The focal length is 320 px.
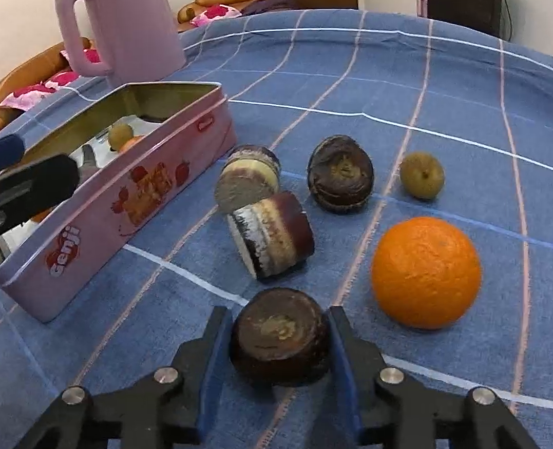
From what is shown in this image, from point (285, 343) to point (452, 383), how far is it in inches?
2.75

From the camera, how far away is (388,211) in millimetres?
168

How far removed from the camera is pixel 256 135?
242 mm

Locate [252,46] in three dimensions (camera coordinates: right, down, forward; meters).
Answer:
(-0.034, -0.258, 0.404)

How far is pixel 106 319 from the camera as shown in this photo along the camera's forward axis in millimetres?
139

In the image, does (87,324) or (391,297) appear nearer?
(391,297)

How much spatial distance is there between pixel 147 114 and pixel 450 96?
12.41 inches

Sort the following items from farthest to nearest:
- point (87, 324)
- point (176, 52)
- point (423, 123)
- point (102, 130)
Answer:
point (176, 52) > point (102, 130) > point (423, 123) > point (87, 324)

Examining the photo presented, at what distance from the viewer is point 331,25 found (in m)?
0.348

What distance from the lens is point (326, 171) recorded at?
165mm

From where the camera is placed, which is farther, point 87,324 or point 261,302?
point 87,324

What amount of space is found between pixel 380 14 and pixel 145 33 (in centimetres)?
33.2

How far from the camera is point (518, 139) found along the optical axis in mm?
207

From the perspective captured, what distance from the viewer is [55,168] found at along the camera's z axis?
0.304ft

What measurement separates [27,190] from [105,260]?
3.77 inches

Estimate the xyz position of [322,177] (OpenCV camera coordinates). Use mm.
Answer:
(24, -25, 165)

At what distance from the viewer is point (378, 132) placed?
0.227 m
